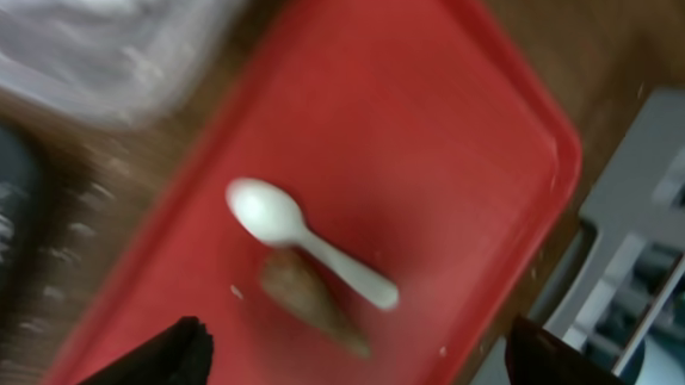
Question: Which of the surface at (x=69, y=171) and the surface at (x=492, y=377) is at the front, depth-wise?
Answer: That would be the surface at (x=69, y=171).

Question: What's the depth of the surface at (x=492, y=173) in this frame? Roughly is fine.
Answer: Roughly 13 inches.

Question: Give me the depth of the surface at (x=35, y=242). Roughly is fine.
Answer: About 8 inches from the camera.

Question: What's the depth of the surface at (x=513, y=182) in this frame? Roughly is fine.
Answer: Looks like 13 inches.

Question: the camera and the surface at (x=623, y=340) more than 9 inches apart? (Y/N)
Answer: Y.

